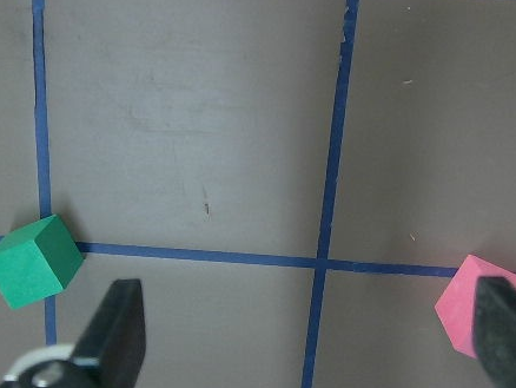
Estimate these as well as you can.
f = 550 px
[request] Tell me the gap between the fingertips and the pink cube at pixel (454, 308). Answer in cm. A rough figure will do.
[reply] 34 cm
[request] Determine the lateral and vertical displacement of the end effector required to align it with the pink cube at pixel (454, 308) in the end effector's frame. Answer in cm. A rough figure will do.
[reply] right by 14 cm, then down by 15 cm
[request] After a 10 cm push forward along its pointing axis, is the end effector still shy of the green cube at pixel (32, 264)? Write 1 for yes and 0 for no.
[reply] 1
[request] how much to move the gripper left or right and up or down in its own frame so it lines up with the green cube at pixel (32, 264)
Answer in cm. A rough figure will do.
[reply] left by 20 cm, then down by 10 cm
